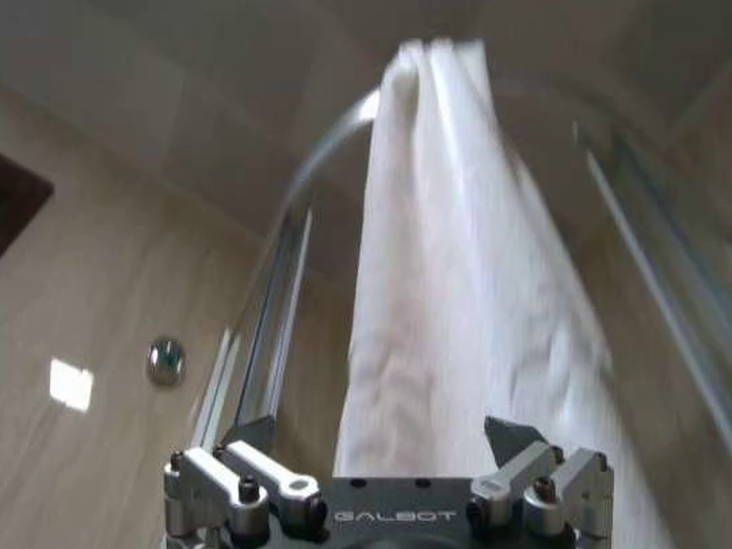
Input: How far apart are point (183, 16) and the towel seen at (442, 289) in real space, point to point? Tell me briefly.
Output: Taking depth into account, point (183, 16) and the towel seen at (442, 289) are 108.5 centimetres apart.
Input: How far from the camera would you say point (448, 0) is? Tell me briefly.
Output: The camera sees point (448, 0) at a depth of 107.5 centimetres.
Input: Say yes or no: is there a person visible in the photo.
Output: No, nobody is visible.
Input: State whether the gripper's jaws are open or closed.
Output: Open
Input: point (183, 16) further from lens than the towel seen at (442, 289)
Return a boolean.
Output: true
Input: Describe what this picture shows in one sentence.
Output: A robot gripper's wrist camera looks at a long white cloth hanging among shiny metal rails, with tan, marble-like surfaces around it.
